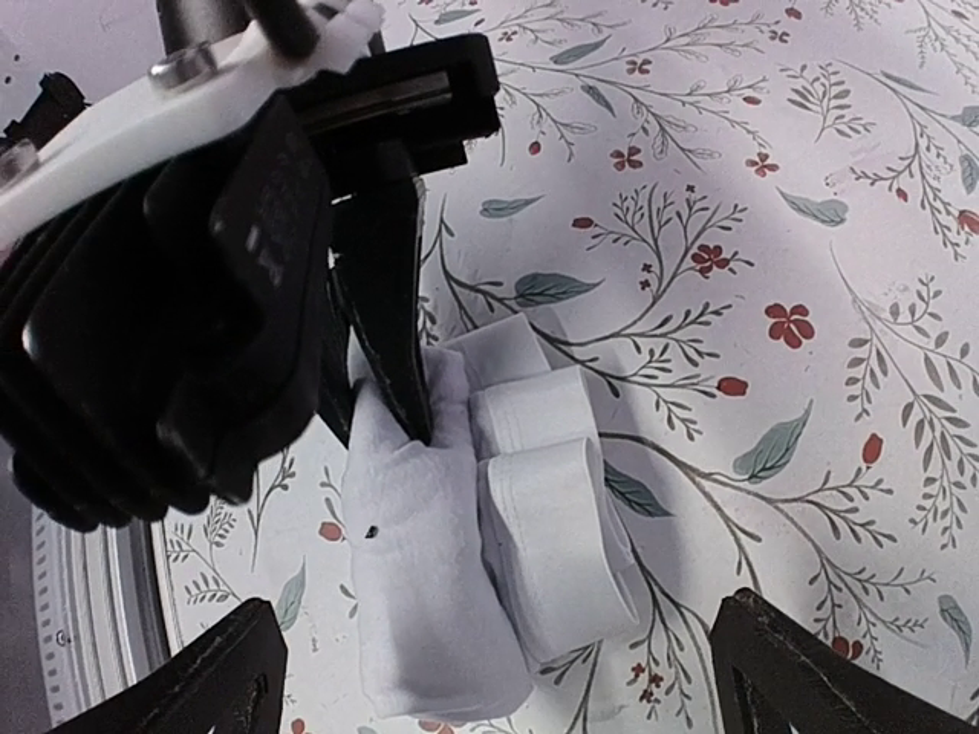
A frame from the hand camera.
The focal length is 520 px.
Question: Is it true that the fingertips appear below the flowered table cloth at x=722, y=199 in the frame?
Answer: Yes

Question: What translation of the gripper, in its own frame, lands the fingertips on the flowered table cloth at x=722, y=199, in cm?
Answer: Right 8.4 cm, up 6.8 cm, forward 11.9 cm

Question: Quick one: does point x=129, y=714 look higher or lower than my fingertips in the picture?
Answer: Lower

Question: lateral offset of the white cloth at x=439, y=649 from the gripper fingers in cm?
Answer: Left 1.4 cm

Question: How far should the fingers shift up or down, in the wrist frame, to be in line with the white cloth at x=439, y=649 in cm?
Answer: Down 2.2 cm

